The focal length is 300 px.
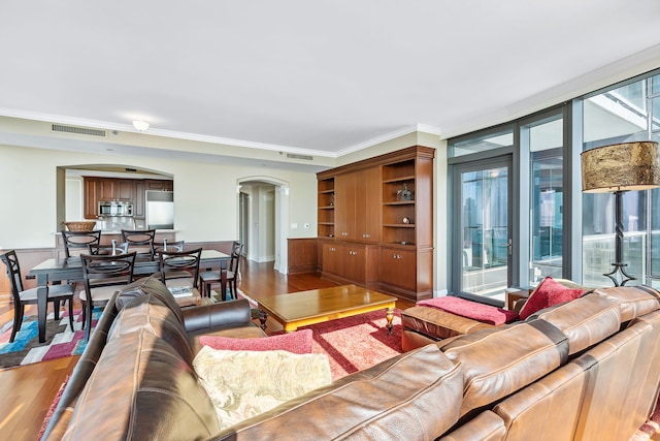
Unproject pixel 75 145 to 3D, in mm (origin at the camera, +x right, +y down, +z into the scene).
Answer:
(-3679, -1090, 4383)

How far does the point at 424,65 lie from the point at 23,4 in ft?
9.48

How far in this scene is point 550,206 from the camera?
3588 millimetres

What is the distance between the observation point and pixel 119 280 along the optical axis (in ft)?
10.9

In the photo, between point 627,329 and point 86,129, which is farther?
point 86,129

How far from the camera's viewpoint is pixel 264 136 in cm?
492

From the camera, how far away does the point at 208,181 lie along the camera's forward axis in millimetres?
6070

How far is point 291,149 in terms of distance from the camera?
18.6ft

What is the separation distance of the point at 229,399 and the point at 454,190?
459cm

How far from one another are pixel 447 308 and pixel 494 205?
245 cm

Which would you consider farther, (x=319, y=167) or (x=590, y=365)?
(x=319, y=167)

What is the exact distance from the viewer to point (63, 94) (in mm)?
3227

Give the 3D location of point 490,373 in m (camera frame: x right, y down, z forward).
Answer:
(0.46, 0.44, 0.87)

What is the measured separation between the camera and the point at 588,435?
1186mm

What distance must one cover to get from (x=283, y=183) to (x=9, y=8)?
5014mm

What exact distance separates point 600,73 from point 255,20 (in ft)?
10.3

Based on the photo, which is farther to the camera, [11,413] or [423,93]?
[423,93]

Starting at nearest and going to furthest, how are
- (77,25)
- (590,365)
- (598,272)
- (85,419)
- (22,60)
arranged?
(85,419)
(590,365)
(77,25)
(22,60)
(598,272)

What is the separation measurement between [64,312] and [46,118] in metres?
2.48

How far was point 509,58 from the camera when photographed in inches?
102

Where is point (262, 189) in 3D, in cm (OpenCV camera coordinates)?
(-193, -88, 866)

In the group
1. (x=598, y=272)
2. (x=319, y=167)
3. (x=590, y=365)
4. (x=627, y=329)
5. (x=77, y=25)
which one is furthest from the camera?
(x=319, y=167)

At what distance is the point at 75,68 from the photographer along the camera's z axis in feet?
8.84
